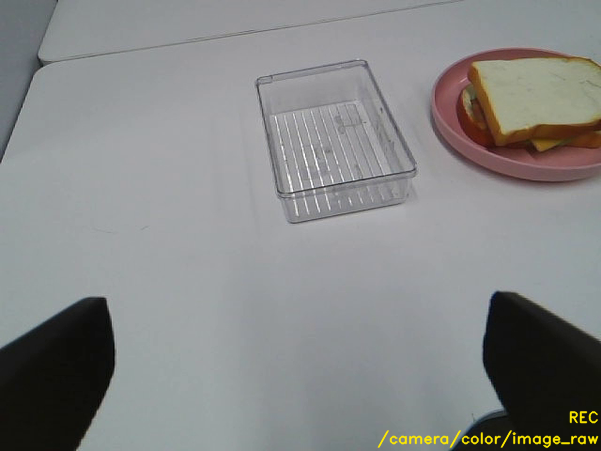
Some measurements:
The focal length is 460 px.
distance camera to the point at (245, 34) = 70.0 cm
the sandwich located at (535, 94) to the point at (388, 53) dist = 21.2 cm
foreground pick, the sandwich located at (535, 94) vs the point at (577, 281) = the point at (577, 281)
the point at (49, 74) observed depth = 66.3 cm
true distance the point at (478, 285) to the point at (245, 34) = 50.0 cm
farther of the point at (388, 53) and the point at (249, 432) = the point at (388, 53)
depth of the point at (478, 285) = 40.1 cm
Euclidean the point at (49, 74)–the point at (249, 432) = 57.4 cm
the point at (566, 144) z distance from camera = 48.0 cm
